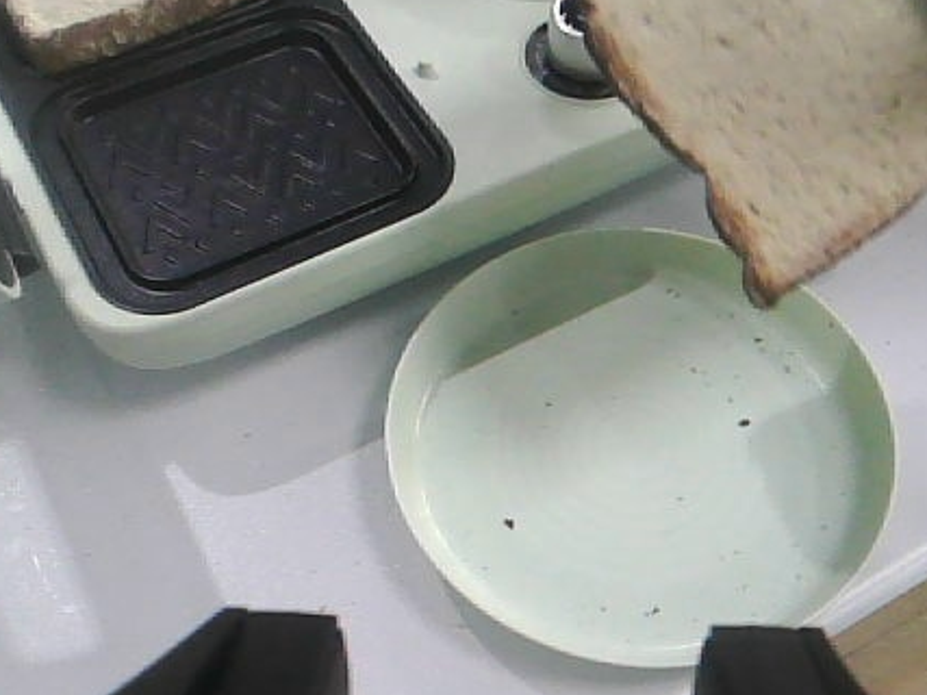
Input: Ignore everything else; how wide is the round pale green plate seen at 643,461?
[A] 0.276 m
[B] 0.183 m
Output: [B]
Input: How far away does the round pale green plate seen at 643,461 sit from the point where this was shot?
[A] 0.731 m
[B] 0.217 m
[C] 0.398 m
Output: [C]
